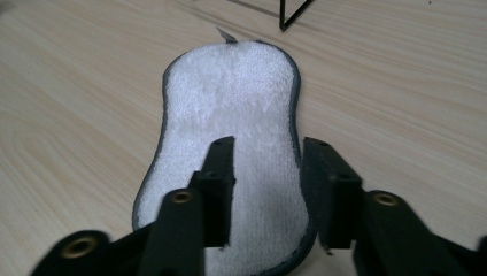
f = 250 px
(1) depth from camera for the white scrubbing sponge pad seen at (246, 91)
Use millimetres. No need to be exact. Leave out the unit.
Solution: 185
